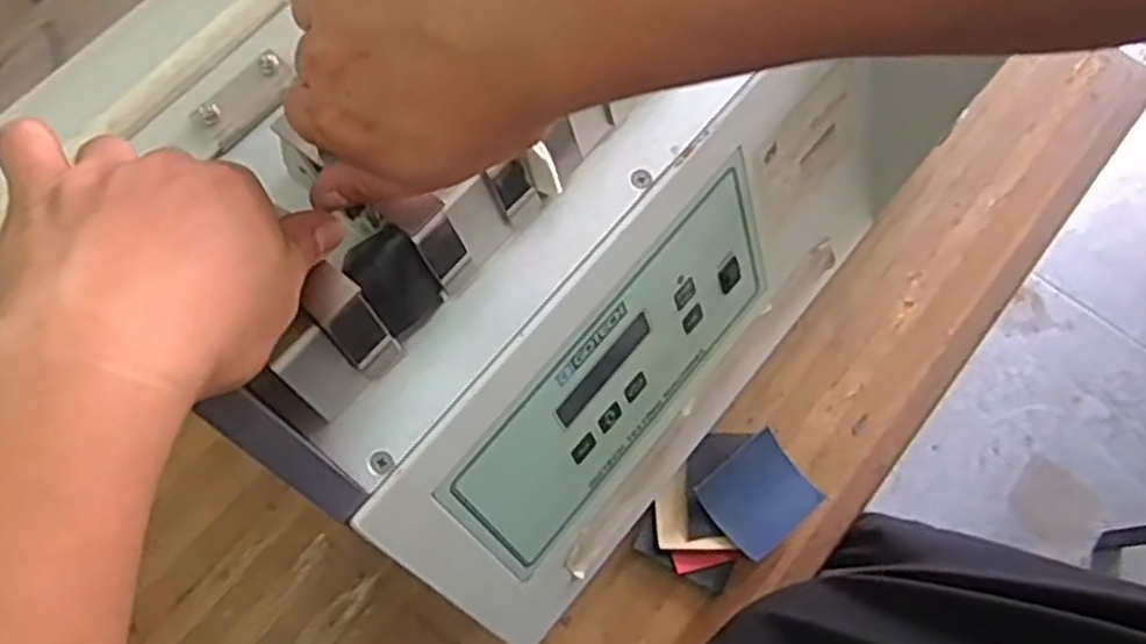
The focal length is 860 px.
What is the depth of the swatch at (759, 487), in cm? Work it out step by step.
Endpoints: (721, 532), (794, 463)
Real size ≈ 6.9 cm
Size in pixels = √((794 - 721)² + (532 - 463)²) = 100 px
Distance from the camera = focal length × real size / size in pixels = 860 × 6.9 / 100 = 59.3 cm
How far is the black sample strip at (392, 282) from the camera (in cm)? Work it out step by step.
Endpoints: (361, 240), (424, 323)
Real size ≈ 4.3 cm
Size in pixels = √((424 - 361)² + (323 - 240)²) = 104 px
Distance from the camera = focal length × real size / size in pixels = 860 × 4.3 / 104 = 35.6 cm
